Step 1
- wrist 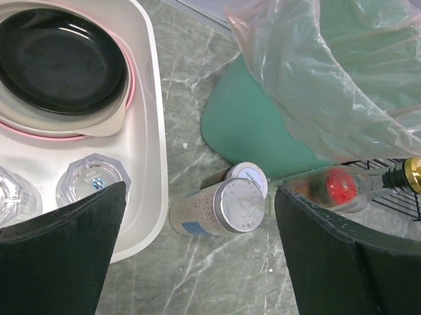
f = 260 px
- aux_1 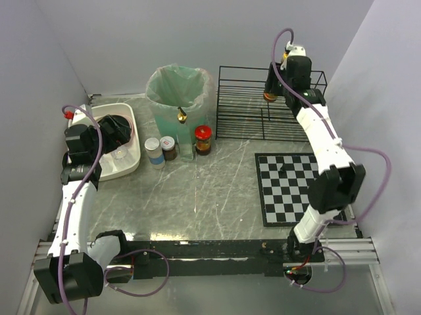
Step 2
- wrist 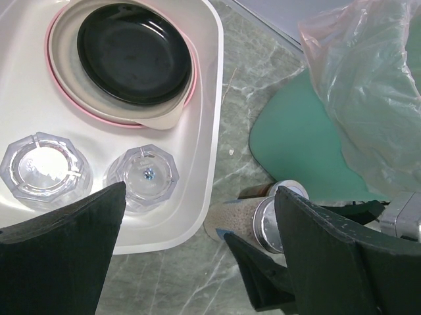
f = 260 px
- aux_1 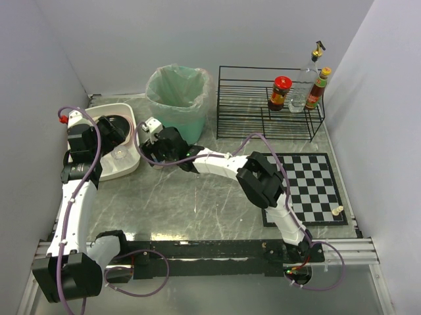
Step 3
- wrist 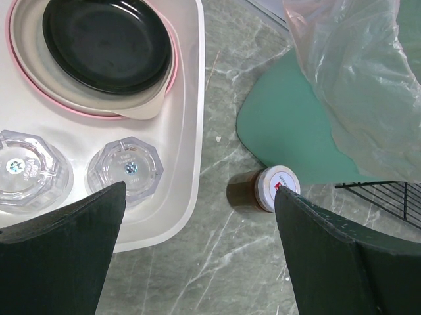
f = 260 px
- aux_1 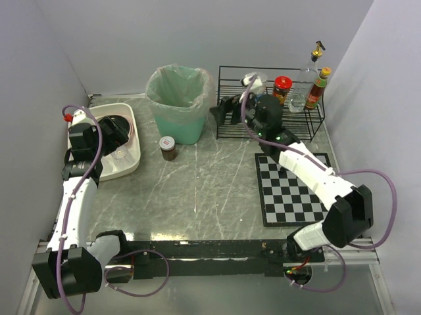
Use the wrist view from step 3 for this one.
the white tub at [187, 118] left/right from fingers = Left by 2.4cm.
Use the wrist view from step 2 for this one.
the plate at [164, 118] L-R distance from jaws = Left by 5.7cm.
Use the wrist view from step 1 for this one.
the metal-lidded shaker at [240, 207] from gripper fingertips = 12.5cm.
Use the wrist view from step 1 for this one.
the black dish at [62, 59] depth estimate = 33.4cm.
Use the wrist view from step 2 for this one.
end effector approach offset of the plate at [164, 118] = 18.1cm.
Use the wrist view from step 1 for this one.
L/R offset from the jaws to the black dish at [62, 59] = Left by 19.0cm.
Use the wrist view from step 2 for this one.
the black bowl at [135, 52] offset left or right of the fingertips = Left by 10.1cm.
